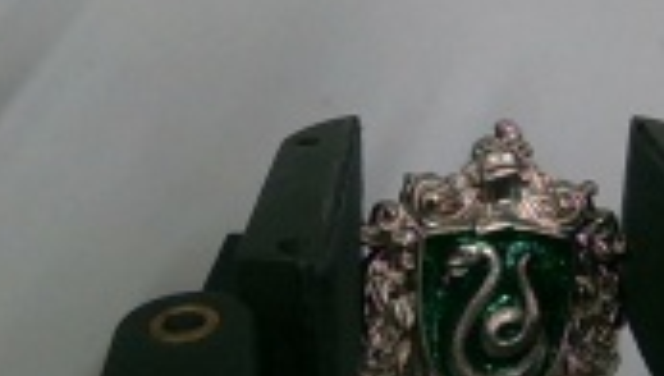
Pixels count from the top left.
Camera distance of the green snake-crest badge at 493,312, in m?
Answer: approximately 0.084 meters
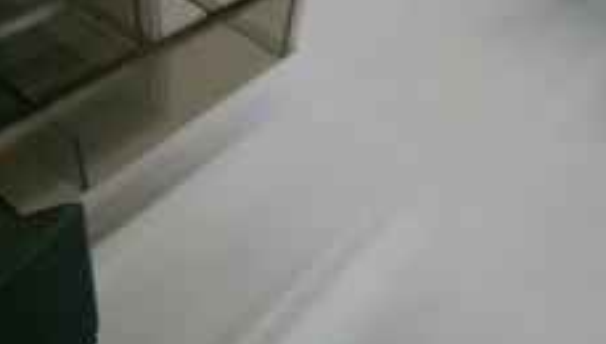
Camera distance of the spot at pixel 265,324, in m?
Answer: approximately 0.197 meters
